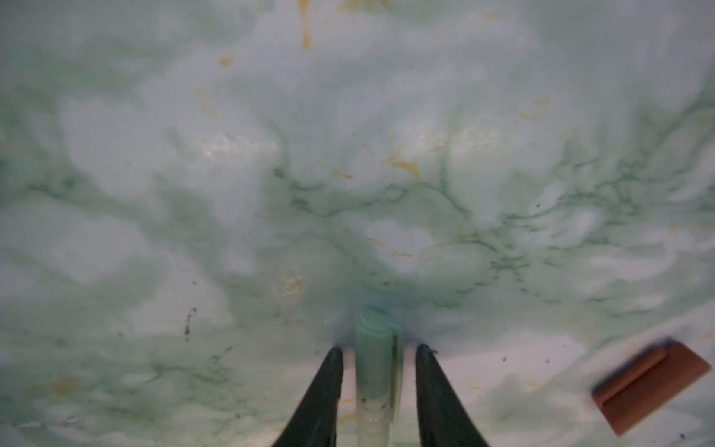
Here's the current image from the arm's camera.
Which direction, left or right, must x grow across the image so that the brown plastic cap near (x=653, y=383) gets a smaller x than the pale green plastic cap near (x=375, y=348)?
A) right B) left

B

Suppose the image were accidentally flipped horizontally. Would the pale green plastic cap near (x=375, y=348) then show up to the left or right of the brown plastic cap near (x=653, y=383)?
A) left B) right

B

